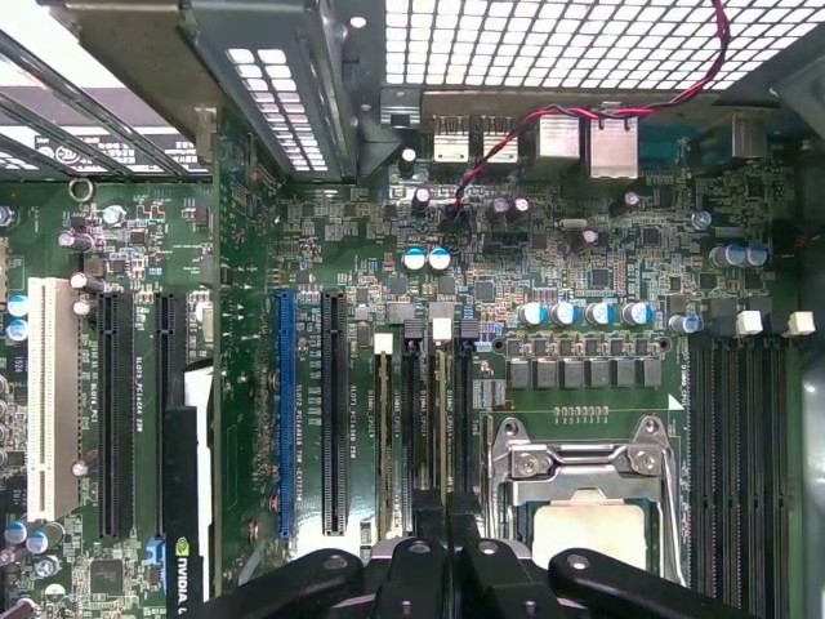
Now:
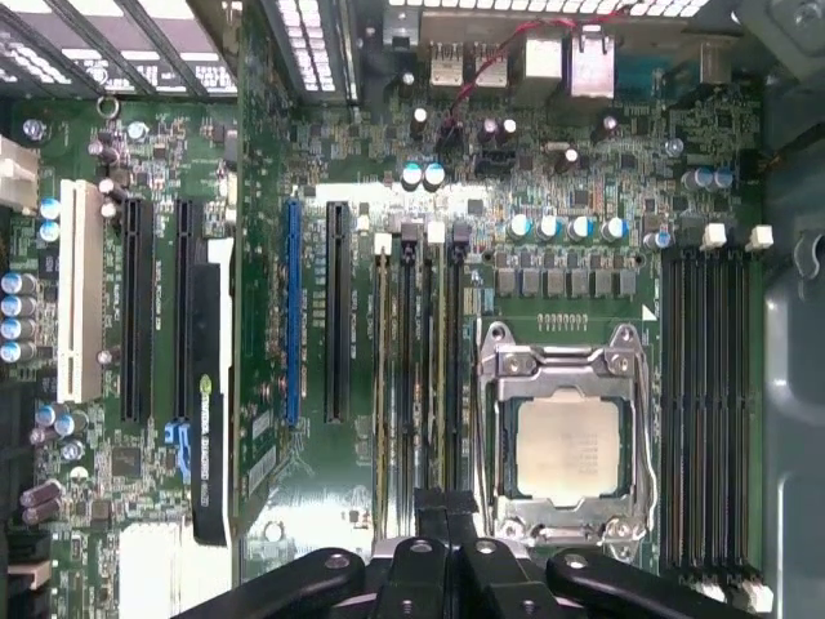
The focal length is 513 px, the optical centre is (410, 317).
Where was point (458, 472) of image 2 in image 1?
hidden
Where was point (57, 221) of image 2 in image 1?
[25, 319]
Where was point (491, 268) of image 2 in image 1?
[503, 358]
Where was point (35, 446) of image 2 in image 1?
[5, 566]
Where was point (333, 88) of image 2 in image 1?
[325, 168]
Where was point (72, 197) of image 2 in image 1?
[41, 296]
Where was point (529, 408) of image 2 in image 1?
[545, 512]
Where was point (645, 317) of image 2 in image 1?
[671, 407]
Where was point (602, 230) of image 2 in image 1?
[624, 314]
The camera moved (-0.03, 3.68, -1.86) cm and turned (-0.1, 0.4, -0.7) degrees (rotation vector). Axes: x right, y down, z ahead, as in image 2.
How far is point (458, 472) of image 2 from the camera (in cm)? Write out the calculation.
Same point in image 1: hidden, so can't triangulate
Depth by eye ≈ 21.4 cm
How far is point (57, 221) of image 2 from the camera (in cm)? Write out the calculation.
Same point in image 1: (25, 319)
Lens distortion: small
With the camera's turn undone = (25, 319) rotated by (0.1, -0.4, 0.7) degrees = (19, 313)
Shift in y = 313 − 221 = 92 px
Pixels from centre = 313 − 317 = -4 px
Depth = (focal length × move down − pixels from centre × move ahead) ÷ shift = (513 × 3.68 − (-4) × (-1.86)) ÷ 92 = (1887.84 − 7.44) ÷ 92 = 1880.4 ÷ 92 = 20.4 cm
